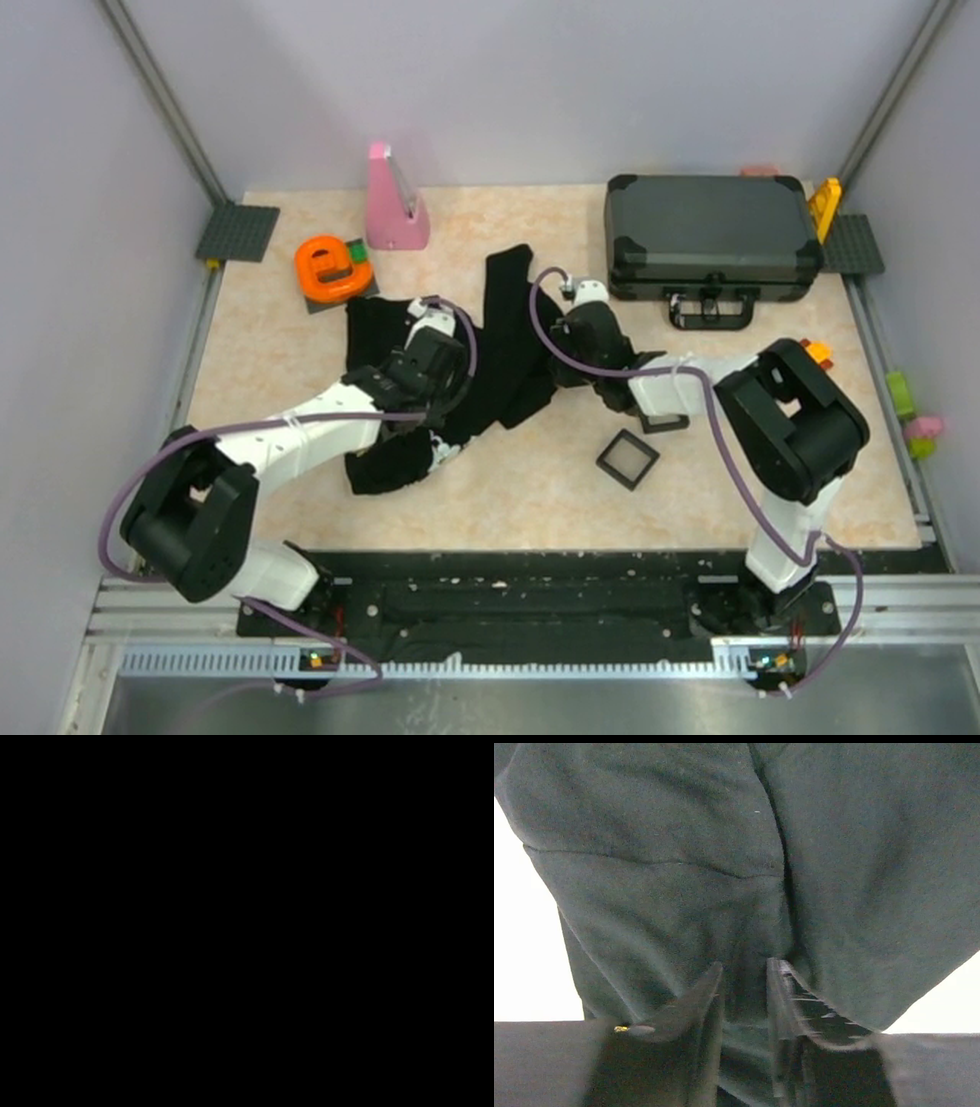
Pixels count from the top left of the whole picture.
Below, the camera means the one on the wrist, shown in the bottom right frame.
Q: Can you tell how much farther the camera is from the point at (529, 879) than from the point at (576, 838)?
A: The point at (529, 879) is farther from the camera than the point at (576, 838) by 2.3 in.
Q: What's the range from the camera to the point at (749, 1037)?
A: Seen from the camera, the point at (749, 1037) lies at a depth of 6.4 in.
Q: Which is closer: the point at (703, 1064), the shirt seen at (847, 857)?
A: Of the two, the point at (703, 1064) and the shirt seen at (847, 857), the one nearest the camera is the point at (703, 1064).
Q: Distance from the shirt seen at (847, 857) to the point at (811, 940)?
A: The straight-line distance between the point at (811, 940) and the shirt seen at (847, 857) is 1.6 in.
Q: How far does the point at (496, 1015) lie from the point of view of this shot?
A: Relative to the camera, the point at (496, 1015) sits at a depth of 9.6 in.
